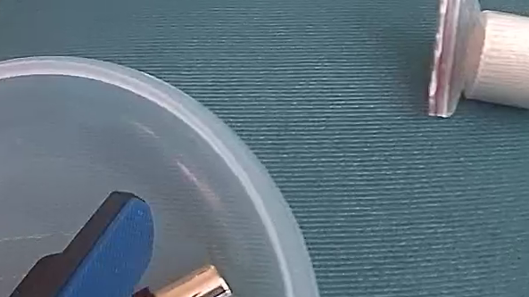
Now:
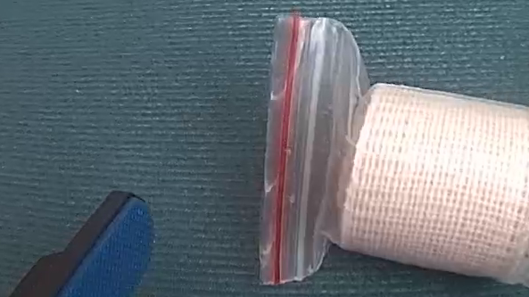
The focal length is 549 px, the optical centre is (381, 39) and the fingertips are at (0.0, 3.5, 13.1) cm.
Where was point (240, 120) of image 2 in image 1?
[393, 44]
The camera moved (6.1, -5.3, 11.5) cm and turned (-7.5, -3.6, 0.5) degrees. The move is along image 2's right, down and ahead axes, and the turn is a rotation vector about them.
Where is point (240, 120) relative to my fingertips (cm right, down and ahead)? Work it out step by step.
Match in image 1: (393, 44)
Lens distortion: small
Without the rotation = (393, 44) rotated by (7.5, 3.6, -0.5) degrees = (428, -29)
Parallax in x = 428 - 240 = 188 px
Pixels from centre = 428 - 381 = 47 px
Depth = (focal length * move right - pixels from centre * move ahead) / parallax = (549 * 6.1 - 47 * 11.5) / 188 = (3348.9 - 540.5) / 188 = 2808.4 / 188 = 14.9 cm
Right of the camera: about -4.0 cm
Down from the camera: about 2.3 cm
From the fingertips = (right, down, depth) - fingertips = (-4.0, 2.3, 14.9) - (0.0, 3.5, 13.1) = (-4.0, -1.2, 1.8) cm
Would closing now pinch that exact spot? no
